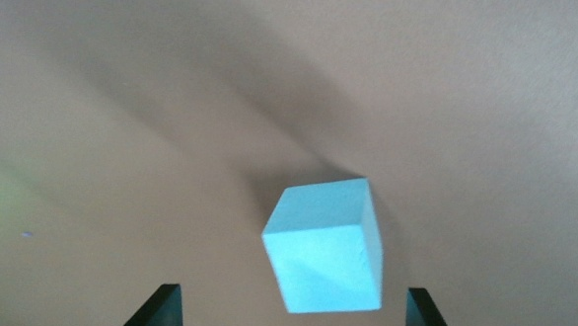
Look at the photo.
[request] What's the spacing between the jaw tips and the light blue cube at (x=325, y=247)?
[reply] approx. 5.6 cm
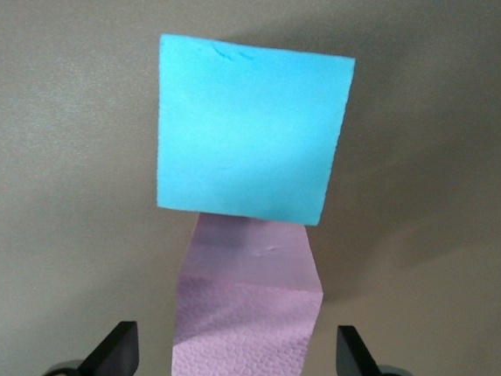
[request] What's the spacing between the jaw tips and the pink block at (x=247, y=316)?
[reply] approx. 3.3 cm
